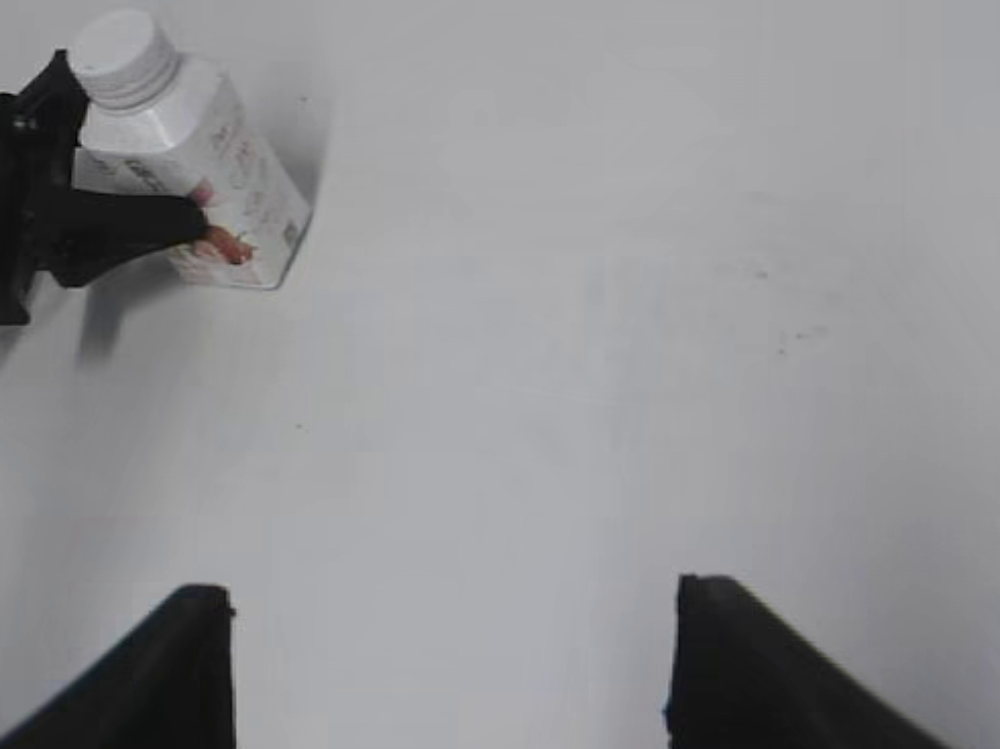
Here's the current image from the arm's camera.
If you covered the half of the photo that doesn't show the bottle at 165,129, which half would stay visible, left or right?
left
Suppose a robot must pull the white cap at 125,58, not push it, so it ends up further off-centre in the image. Which side of the white cap at 125,58 should the gripper hold, right or left?
left
If one arm comes in from the left edge of the photo and another from the right, which arm is nearer to the white cap at 125,58, left or right?
left
Because of the bottle at 165,129, which side of the frame is the safe lane, left or right?
right
